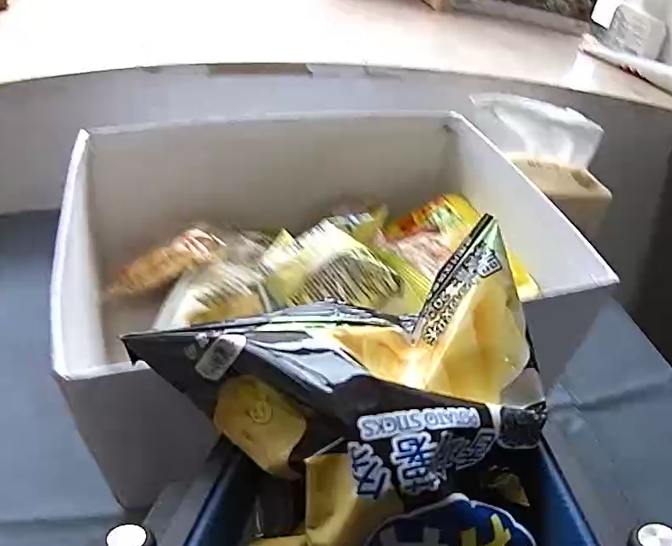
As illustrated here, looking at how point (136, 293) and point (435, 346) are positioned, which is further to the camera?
point (136, 293)

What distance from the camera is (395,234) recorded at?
1.309 ft

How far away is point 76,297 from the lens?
0.24m

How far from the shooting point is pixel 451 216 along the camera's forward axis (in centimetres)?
38.3

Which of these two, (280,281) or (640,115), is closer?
(280,281)

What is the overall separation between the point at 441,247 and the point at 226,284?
146 mm

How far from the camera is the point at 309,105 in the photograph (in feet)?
1.51

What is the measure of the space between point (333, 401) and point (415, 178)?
366mm

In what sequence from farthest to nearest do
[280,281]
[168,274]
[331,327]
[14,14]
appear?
1. [14,14]
2. [168,274]
3. [280,281]
4. [331,327]

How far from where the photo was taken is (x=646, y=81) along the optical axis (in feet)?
2.16

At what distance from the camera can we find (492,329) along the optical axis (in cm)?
11.0

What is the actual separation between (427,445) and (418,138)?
0.36 meters

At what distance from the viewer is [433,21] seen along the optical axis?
636mm

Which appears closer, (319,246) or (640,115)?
(319,246)

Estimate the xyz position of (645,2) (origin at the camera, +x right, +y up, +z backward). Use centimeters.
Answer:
(47.6, 44.2, -64.8)

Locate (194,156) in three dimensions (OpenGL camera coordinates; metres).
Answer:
(-0.101, 0.082, -0.358)

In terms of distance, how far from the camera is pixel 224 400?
0.10 meters

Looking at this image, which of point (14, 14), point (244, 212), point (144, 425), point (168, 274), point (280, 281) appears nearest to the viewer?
point (144, 425)

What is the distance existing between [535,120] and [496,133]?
0.126 ft

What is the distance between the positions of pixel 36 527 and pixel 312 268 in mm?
218

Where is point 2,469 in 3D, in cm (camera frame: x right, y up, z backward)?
(-20.5, -11.4, -25.6)

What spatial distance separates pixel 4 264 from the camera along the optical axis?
0.39m

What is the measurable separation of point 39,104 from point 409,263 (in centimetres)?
33.5
